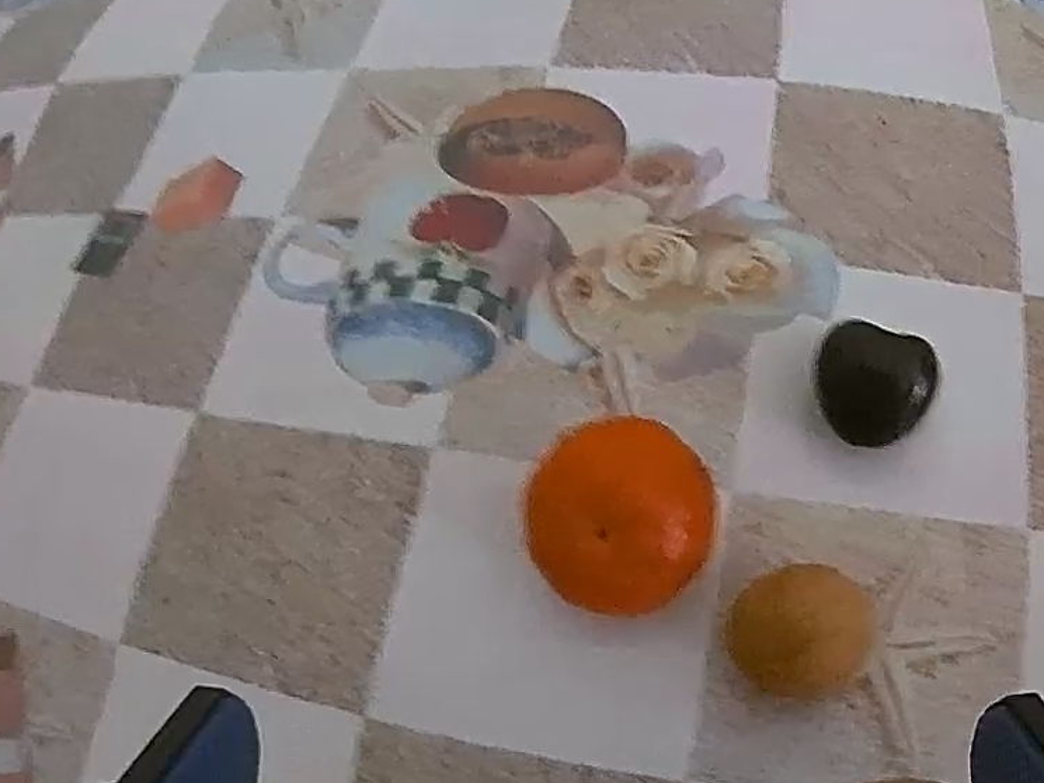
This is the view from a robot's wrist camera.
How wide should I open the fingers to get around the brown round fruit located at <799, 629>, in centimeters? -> Probably around 2.7 centimeters.
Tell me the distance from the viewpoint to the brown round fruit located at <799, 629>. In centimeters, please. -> Estimated at 14.8 centimeters.
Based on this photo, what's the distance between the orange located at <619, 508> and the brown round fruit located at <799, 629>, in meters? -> About 0.039 meters.
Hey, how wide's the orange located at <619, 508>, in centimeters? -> Maybe 3.5 centimeters.
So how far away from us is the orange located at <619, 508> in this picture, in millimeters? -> It's roughly 151 millimeters from the lens.
